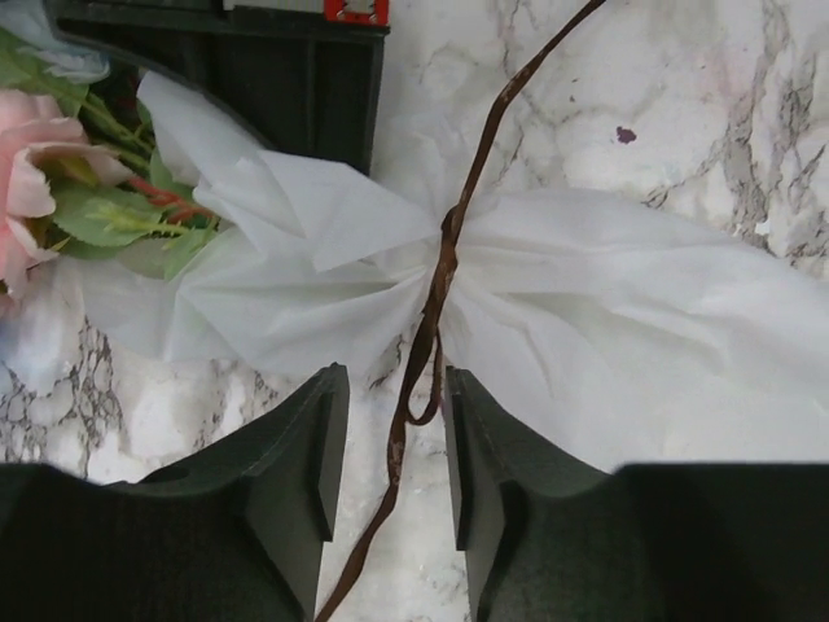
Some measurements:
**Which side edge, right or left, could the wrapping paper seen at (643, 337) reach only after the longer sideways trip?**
left

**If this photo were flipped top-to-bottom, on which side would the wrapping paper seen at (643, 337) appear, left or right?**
right

